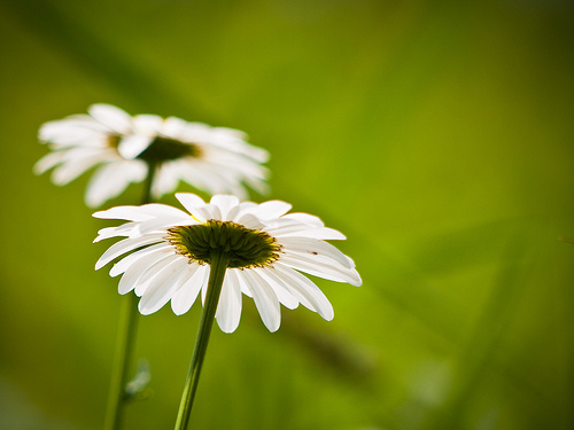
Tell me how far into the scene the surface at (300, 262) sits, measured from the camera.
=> 13.4 cm
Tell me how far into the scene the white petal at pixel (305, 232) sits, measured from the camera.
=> 11.9 cm
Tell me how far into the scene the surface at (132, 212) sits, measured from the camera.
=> 11.5 cm
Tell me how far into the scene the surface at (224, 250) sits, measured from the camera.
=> 12.8 cm
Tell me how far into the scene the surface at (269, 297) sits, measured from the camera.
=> 13.9 cm
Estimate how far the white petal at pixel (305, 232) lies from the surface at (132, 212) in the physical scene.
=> 3.2 cm
